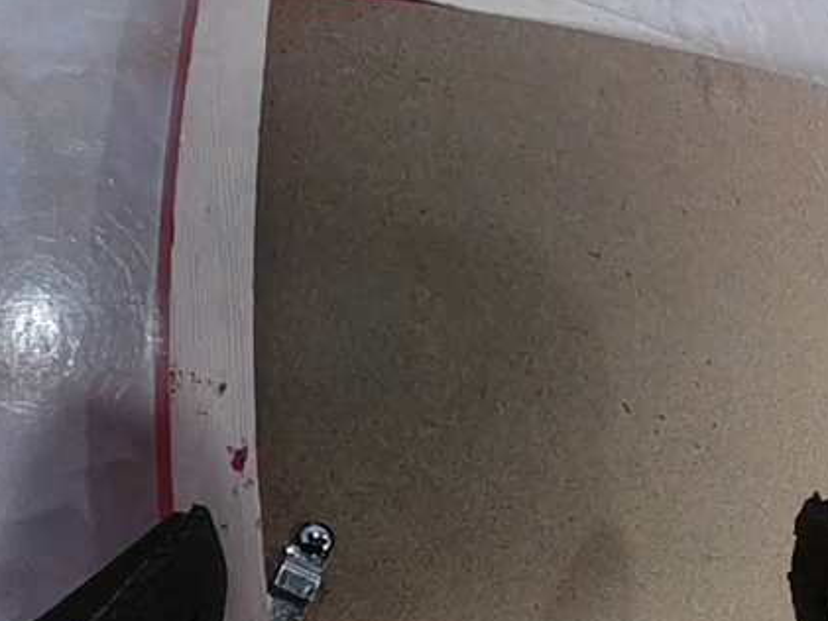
the depth at the metal clip at x=294, y=588? approximately 10.6 centimetres
How do I reposition the tool tip sideways and up or down so it's aimed at the metal clip at x=294, y=588? left by 3.6 centimetres and down by 1.9 centimetres
